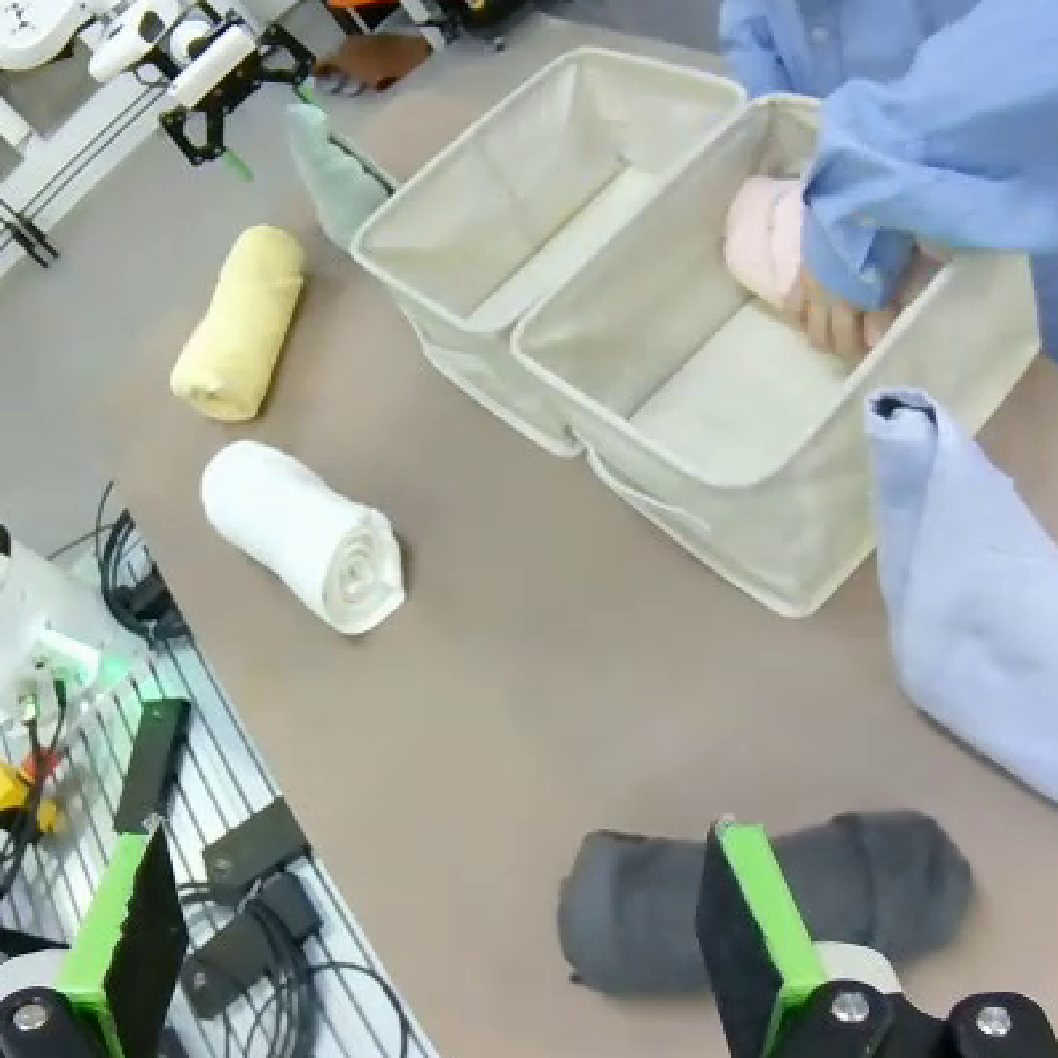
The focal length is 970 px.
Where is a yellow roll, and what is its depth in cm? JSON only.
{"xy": [224, 365], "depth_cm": 88.9}
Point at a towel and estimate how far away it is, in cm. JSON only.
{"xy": [1006, 647], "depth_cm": 39.9}
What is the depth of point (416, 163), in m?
1.03
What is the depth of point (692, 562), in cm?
61.6
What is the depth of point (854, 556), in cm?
54.3
